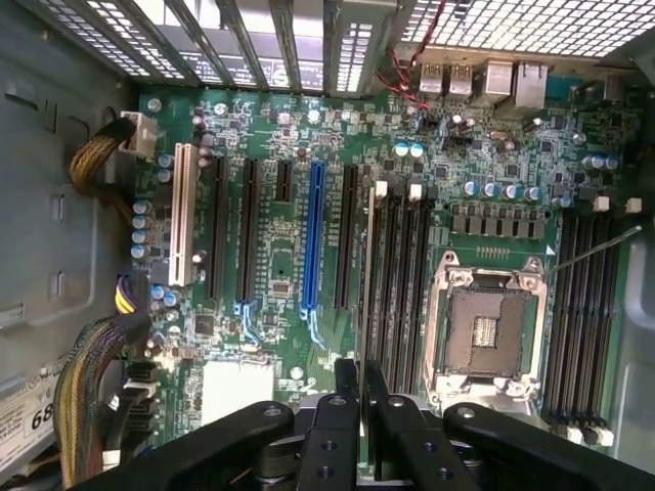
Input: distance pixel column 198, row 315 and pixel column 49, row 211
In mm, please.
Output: 105 millimetres
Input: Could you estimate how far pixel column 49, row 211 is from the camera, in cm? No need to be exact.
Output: 19 centimetres
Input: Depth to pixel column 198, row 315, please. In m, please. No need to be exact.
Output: 0.26 metres
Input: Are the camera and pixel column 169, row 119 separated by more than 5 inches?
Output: yes
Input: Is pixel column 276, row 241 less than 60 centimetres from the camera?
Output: yes
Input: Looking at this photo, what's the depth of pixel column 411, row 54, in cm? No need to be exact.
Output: 22 centimetres
